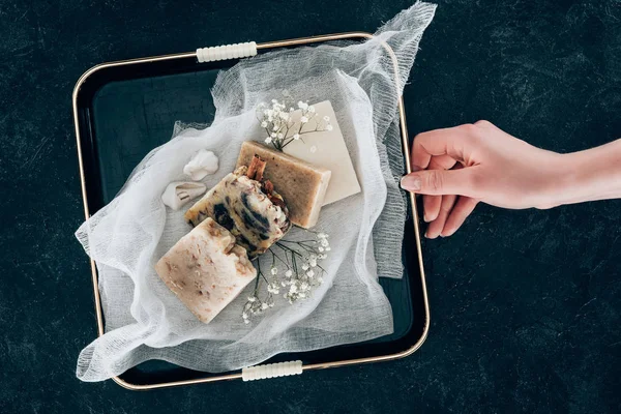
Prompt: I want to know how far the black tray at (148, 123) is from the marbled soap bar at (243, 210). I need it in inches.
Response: 5.2 in.

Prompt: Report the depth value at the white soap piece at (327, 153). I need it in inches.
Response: 29.8 in.

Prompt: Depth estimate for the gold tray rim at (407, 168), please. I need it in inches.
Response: 30.4 in.

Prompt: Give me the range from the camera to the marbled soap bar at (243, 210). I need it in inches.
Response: 29.1 in.

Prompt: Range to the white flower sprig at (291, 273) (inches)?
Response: 29.6 in.

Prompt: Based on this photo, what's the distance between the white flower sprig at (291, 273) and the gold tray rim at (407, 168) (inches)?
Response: 5.5 in.

